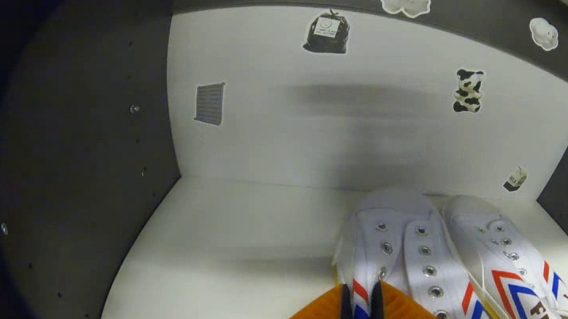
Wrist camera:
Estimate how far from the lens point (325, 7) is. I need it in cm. roughly 17.7 cm
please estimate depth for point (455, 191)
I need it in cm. roughly 25.0 cm
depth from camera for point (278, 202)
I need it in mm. roughly 247 mm
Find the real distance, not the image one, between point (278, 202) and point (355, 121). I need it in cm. roughly 11.6 cm
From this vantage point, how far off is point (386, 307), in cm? roughly 9.2 cm
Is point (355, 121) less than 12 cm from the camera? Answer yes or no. no
